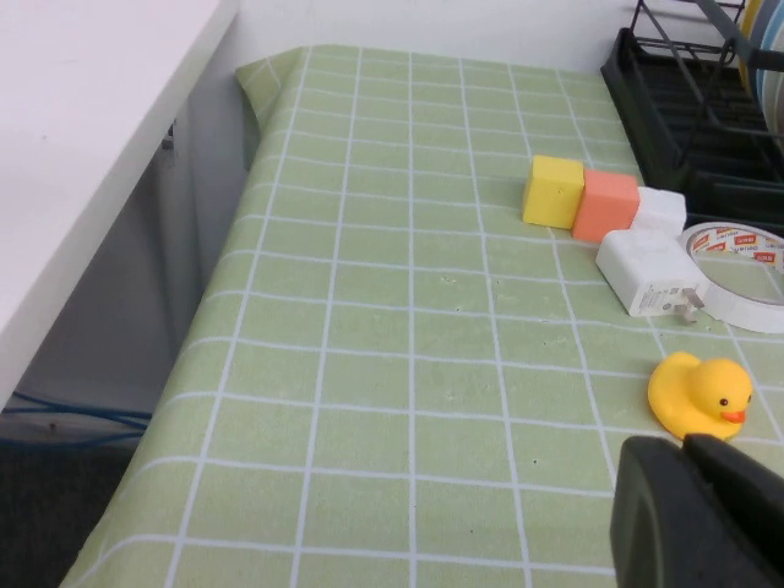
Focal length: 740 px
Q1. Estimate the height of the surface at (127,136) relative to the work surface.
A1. ~0.040 meters.

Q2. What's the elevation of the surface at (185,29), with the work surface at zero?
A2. ~0.040 meters.

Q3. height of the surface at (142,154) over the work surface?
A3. ~0.021 meters.

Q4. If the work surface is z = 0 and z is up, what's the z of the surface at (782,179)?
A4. ~0.029 meters.

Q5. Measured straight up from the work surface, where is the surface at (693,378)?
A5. ~0.027 meters.

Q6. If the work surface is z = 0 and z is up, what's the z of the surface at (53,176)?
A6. ~0.037 meters.

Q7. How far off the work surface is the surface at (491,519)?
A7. ~0.000 meters.

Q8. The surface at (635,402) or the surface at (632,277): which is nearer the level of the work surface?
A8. The surface at (635,402).

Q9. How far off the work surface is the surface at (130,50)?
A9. ~0.040 meters.

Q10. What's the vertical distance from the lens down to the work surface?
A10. ~0.278 meters.

